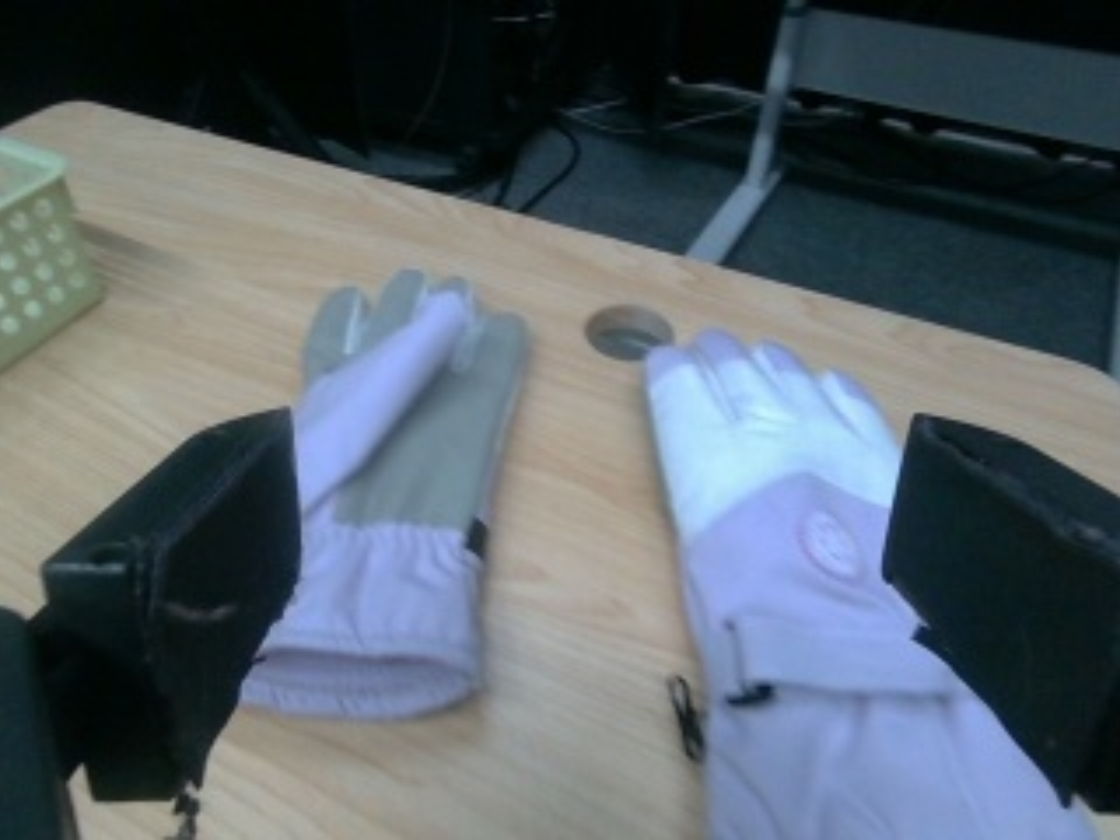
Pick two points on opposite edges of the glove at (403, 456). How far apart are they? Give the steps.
Physical size ≈ 18.9 cm
Endpoints: (356, 714), (434, 287)
Size in the image = √((434 - 356)² + (714 - 287)²) = 434 px
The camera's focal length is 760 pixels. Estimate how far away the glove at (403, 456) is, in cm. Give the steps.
Distance from the camera = focal length × physical size / size in the image = 760 × 18.9 / 434 = 33.1 cm
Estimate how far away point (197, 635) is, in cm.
6.9
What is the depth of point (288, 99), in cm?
163.6
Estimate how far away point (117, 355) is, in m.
0.417
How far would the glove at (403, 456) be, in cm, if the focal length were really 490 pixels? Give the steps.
Distance from the camera = focal length × physical size / size in the image = 490 × 18.9 / 434 = 21.3 cm
